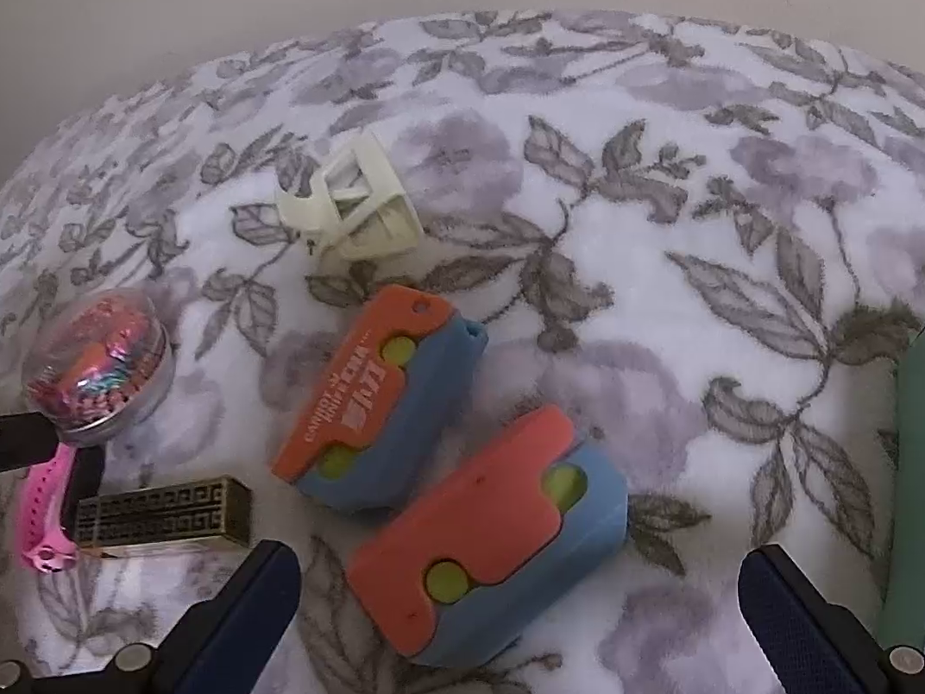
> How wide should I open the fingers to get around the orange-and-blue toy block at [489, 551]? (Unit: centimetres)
About 4.0 cm.
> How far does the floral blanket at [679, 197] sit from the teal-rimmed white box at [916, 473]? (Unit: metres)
Estimated: 0.132 m.
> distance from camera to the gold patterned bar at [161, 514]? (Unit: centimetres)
14.2 cm.
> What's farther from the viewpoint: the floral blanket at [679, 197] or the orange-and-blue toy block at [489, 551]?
The floral blanket, by depth.
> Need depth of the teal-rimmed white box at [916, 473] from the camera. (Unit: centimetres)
Estimated at 11.3 cm.
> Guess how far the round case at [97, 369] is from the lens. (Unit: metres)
Approximately 0.149 m.
